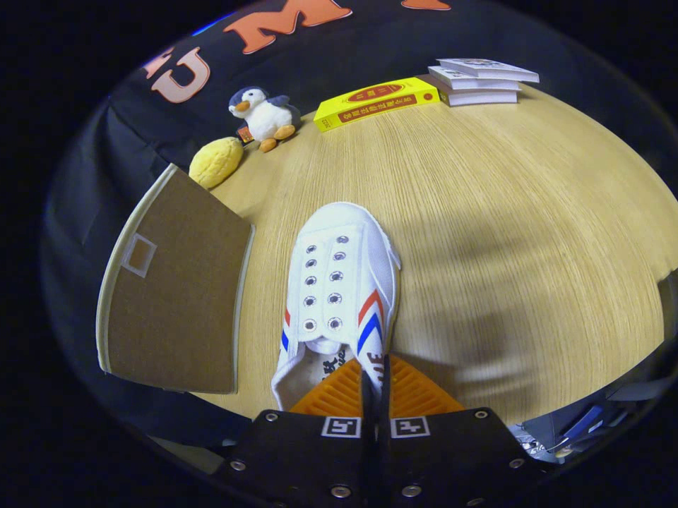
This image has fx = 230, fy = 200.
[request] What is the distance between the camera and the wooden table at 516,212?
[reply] 17 cm
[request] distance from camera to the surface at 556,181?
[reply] 16 cm
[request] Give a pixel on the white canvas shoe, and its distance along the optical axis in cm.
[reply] 340,281, 17 cm
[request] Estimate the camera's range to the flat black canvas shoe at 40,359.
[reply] I can't spot any flat black canvas shoe.
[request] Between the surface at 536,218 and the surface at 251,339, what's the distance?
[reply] 33 cm
